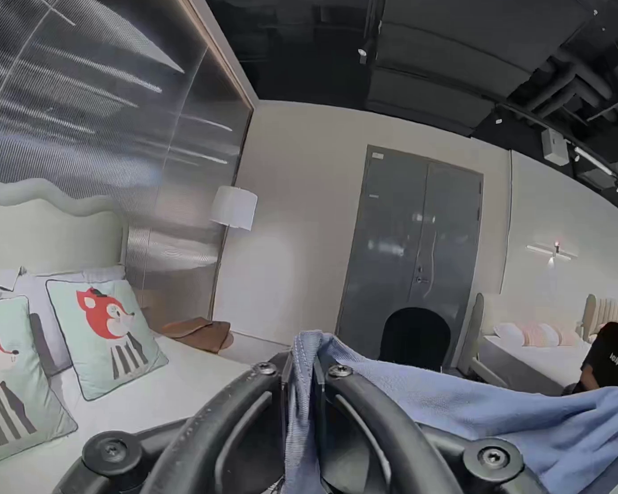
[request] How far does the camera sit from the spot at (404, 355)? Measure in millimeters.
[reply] Depth: 1578 millimeters.
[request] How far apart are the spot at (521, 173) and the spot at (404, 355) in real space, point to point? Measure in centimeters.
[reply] Roughly 282.1 centimeters.
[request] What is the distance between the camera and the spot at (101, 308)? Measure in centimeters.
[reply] Maybe 67.9 centimeters.
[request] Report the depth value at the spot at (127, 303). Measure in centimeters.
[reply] About 82.7 centimeters from the camera.
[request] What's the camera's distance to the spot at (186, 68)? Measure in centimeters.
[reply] 141.1 centimeters, roughly.
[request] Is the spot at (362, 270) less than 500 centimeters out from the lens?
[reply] Yes
